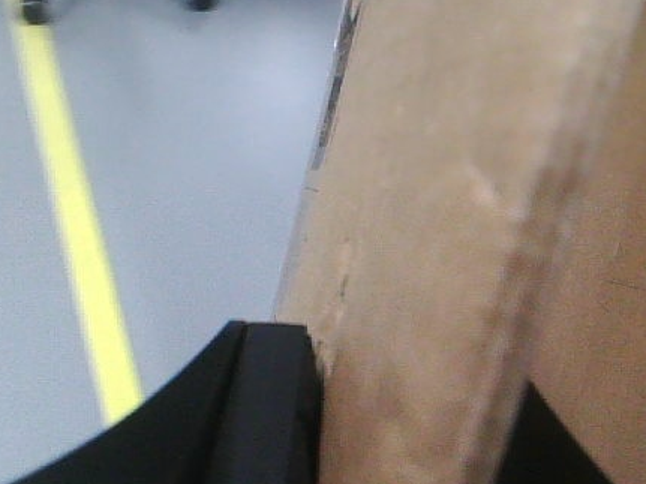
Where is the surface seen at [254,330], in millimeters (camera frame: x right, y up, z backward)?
(-10, -13, -108)

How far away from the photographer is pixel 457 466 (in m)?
0.066

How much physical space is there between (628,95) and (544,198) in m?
0.320

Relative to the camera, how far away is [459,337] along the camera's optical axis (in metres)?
0.069

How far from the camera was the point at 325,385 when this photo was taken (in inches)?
4.12

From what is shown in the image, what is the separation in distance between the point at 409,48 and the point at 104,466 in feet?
0.246

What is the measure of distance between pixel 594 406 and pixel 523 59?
28.6 centimetres

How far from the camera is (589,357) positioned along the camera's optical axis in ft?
1.089

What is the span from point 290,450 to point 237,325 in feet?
0.097

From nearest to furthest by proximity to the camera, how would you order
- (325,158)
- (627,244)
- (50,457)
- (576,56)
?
(576,56)
(325,158)
(627,244)
(50,457)

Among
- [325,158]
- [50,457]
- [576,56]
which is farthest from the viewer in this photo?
[50,457]

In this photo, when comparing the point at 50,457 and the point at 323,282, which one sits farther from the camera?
the point at 50,457

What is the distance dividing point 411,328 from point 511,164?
2.2cm

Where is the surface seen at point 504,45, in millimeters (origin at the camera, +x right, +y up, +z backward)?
(18, 20, -73)

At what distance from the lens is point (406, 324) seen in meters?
0.080

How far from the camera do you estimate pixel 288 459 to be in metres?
0.084

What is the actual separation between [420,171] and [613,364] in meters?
0.270

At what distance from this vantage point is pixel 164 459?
76mm

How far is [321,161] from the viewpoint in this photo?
9.40 inches

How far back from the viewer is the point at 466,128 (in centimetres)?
7.7

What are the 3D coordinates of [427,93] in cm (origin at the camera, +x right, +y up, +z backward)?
(1.4, 1.9, -9.6)

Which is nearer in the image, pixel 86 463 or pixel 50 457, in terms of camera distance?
pixel 86 463
